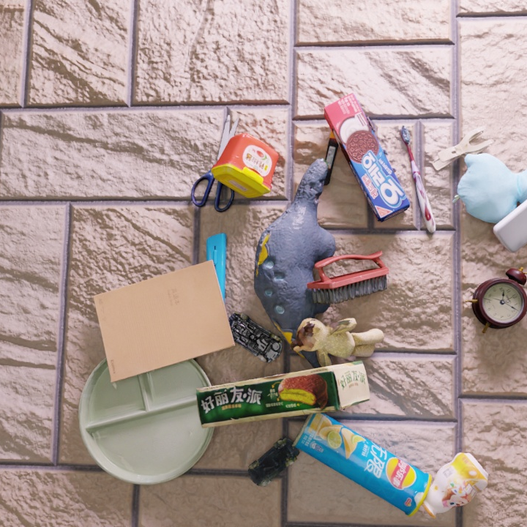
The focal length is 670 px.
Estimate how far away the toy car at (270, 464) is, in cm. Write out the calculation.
Edges: (250, 478), (293, 441)
Physical size across the line of sight ≈ 9.1 cm
Size in the image = sqrt((293 - 250)^2 + (478 - 441)^2) = 57 px
Distance = focal length * physical size / size in the image = 670 * 9.1 / 57 = 107.0 cm
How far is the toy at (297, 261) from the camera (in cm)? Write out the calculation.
Edges: (310, 164), (289, 345)
Physical size across the line of sight ≈ 29.2 cm
Size in the image = sqrt((310 - 289)^2 + (345 - 164)^2) = 182 px
Distance = focal length * physical size / size in the image = 670 * 29.2 / 182 = 107.5 cm
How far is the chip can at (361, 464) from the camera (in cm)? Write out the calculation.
Edges: (302, 427), (424, 498)
Physical size across the line of sight ≈ 21.9 cm
Size in the image = sqrt((424 - 302)^2 + (498 - 427)^2) = 141 px
Distance = focal length * physical size / size in the image = 670 * 21.9 / 141 = 104.1 cm
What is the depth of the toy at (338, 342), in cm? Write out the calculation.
Edges: (293, 341), (382, 341)
Physical size across the line of sight ≈ 13.9 cm
Size in the image = 382 - 293 = 89 px
Distance = focal length * physical size / size in the image = 670 * 13.9 / 89 = 104.6 cm
